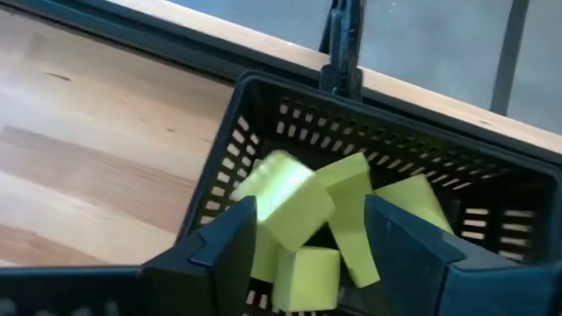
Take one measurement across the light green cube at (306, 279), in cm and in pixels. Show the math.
Real size ≈ 3.3 cm
Edges: (276, 279), (339, 279)
Apparent size = 339 - 276 = 63 px
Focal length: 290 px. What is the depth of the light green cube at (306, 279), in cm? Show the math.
Distance = focal length · real size / apparent size = 290 · 3.3 / 63 = 15.2 cm
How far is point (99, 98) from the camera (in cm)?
18.1
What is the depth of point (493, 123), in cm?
18.3
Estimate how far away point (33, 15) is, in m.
0.189
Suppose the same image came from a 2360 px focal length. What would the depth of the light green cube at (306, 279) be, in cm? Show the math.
Distance = focal length · real size / apparent size = 2360 · 3.3 / 63 = 123.6 cm
